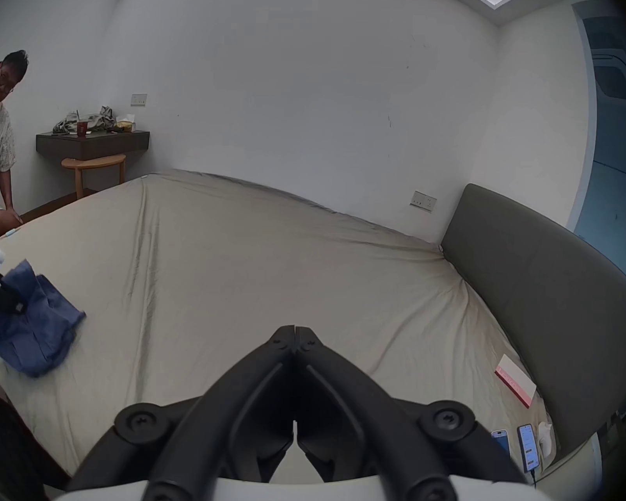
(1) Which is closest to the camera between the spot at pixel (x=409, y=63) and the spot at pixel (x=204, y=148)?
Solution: the spot at pixel (x=409, y=63)
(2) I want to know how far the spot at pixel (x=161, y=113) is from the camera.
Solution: 113.2 centimetres
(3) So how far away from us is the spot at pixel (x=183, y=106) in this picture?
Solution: 111.7 centimetres
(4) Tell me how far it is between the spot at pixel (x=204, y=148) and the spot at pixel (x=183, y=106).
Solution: 36.1 centimetres
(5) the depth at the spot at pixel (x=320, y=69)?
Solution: 101.7 centimetres
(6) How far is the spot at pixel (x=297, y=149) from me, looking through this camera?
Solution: 125.5 centimetres
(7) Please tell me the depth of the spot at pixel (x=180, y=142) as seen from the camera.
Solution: 123.6 centimetres
